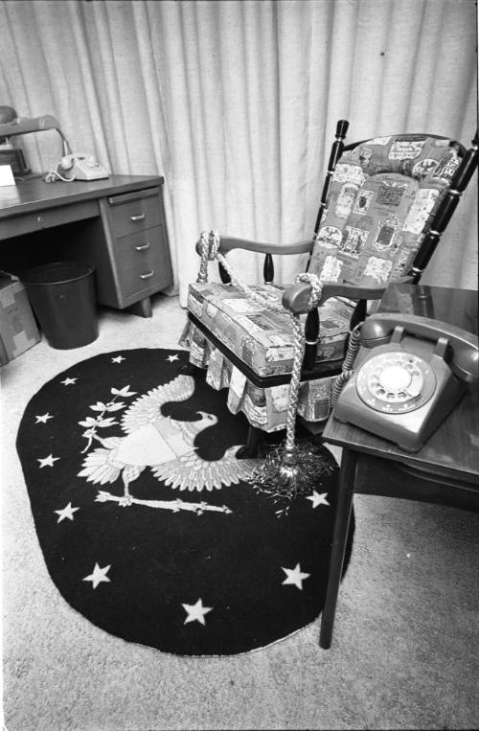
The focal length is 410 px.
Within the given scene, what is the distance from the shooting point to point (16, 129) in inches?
78.2

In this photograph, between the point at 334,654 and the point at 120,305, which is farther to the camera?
the point at 120,305

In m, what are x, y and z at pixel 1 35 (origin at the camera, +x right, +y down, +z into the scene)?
(-1.25, -1.73, 2.14)

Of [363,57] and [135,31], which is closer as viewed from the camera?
[363,57]

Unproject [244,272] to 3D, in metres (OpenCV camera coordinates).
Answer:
(0.03, -0.50, 2.22)

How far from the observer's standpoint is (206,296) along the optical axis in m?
1.52

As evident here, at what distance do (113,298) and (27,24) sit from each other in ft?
4.85

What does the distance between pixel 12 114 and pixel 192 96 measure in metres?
0.93

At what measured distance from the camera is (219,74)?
6.19 feet

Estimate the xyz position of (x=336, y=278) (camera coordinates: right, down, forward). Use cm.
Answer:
(37, -33, 156)

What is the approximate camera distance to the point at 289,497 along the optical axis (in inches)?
48.5

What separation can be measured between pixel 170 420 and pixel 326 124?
4.57 ft

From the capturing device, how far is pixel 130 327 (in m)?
2.28

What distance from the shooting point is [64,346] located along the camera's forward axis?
207 centimetres

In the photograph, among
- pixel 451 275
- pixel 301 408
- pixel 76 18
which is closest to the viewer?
pixel 301 408

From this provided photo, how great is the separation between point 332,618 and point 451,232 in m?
1.44

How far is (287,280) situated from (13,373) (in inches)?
55.2

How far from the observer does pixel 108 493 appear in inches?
49.9

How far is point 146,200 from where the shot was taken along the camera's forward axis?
84.1 inches

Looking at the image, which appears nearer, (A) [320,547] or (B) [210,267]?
(A) [320,547]

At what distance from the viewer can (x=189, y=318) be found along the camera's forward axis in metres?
1.68

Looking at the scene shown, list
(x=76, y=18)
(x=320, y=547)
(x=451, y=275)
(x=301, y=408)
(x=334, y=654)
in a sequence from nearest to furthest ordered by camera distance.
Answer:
(x=334, y=654), (x=320, y=547), (x=301, y=408), (x=451, y=275), (x=76, y=18)

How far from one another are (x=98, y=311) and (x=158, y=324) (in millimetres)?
429
